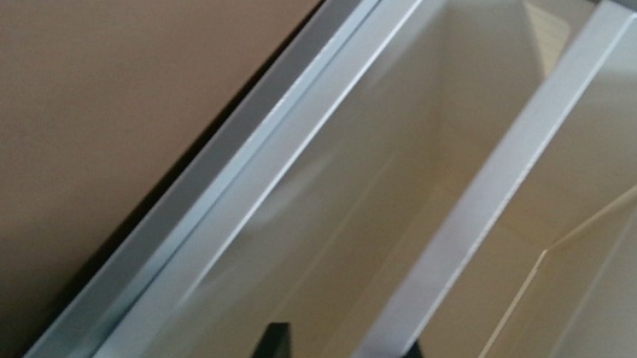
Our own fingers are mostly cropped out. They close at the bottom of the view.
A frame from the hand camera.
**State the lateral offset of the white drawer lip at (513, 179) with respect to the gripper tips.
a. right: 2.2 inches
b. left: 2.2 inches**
a

